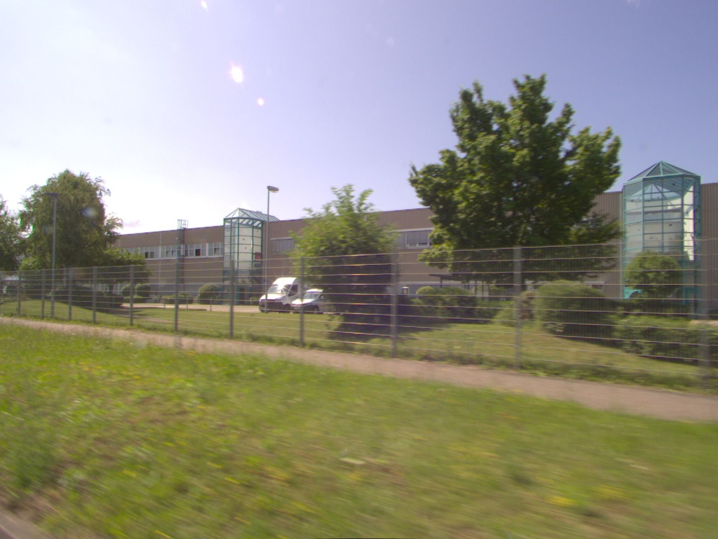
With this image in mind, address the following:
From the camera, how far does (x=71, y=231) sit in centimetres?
2904

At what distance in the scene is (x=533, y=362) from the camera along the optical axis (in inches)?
293

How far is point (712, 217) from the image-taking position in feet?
113

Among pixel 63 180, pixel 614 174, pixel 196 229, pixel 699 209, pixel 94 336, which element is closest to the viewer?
pixel 94 336

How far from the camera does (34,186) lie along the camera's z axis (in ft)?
97.2

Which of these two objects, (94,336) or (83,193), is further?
(83,193)

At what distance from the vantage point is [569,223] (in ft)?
51.0

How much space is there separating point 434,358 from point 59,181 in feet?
97.4

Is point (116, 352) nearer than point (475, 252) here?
Yes

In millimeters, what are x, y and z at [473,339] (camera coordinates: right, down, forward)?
(2466, 1460, 9478)

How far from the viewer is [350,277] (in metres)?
12.4

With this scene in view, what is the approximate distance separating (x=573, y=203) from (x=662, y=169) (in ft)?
81.2

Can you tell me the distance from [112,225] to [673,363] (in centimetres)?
3276

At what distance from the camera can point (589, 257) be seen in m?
18.2

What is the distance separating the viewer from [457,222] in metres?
16.6

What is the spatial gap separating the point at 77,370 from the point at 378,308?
21.8ft

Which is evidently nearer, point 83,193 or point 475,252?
point 475,252

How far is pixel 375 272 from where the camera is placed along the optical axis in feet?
38.9

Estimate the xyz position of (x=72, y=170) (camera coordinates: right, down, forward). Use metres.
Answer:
(-22.93, -7.59, 35.51)

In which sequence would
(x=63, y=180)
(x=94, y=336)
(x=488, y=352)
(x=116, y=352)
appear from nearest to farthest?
(x=488, y=352) < (x=116, y=352) < (x=94, y=336) < (x=63, y=180)

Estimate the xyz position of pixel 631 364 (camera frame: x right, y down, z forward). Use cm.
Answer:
(454, 153, 729)

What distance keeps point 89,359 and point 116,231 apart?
2637cm

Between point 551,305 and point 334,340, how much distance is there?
501cm
